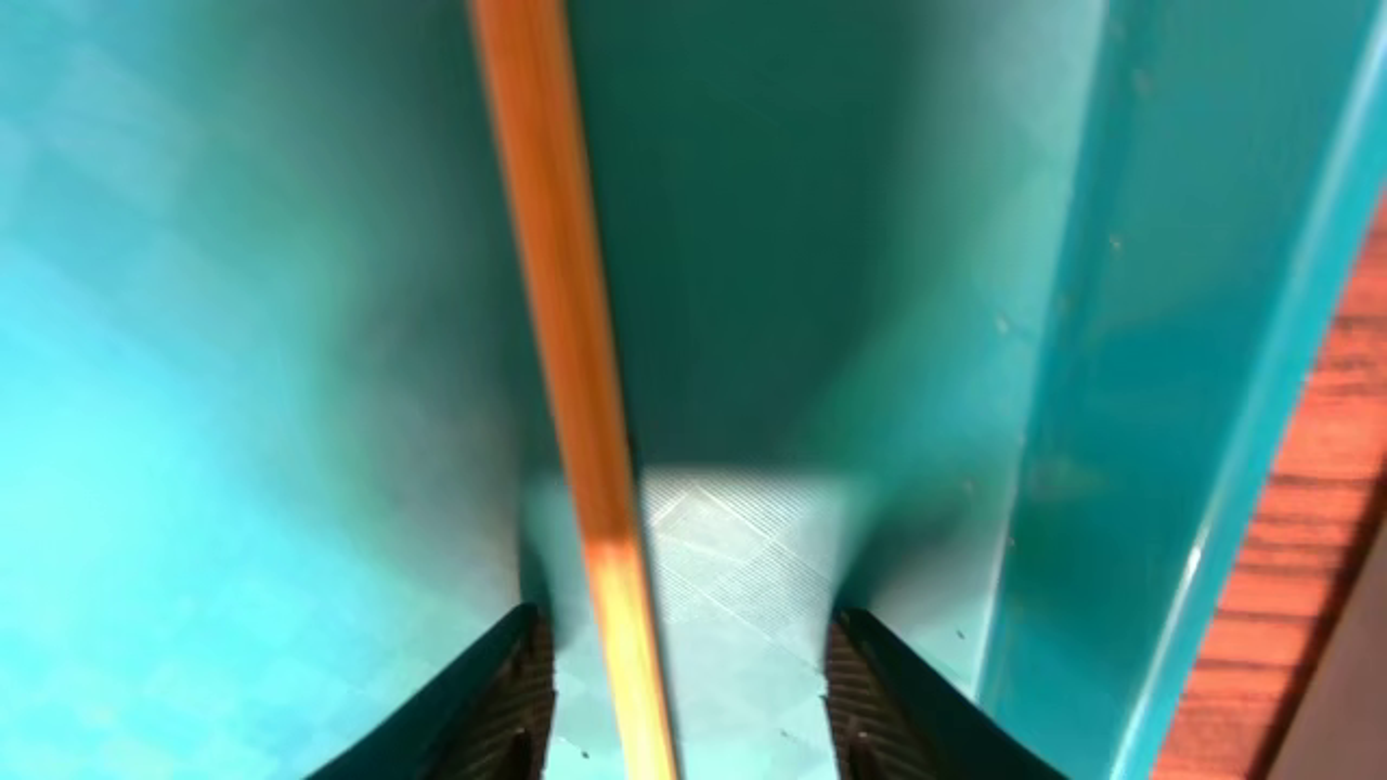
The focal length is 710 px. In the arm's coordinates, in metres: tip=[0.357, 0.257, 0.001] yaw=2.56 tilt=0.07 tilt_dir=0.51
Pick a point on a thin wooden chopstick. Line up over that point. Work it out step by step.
Thin wooden chopstick: at (527, 44)
Where the gripper would land: (686, 633)
Gap right in the picture ≈ -0.015 m
Gap up in the picture ≈ 0.073 m
Picture right, in the arm's axes = (cos(yaw), sin(yaw)) = (cos(2.56), sin(2.56)) = (-0.836, 0.549)
Picture up, in the arm's axes = (-sin(yaw), cos(yaw)) = (-0.549, -0.836)
Move = gap right × picture right + gap up × picture up = -0.015 × (-0.836, 0.549) + 0.073 × (-0.549, -0.836) = (-0.028, -0.069) m
Goal = tip + move = (0.357, 0.257) + (-0.028, -0.069) = (0.329, 0.188) m
Length of the move = √((-0.028)² + (-0.069)²) = 0.074 m
Lined up to begin with (within 0.02 m)? 0.074 ≥ 0.02, so no
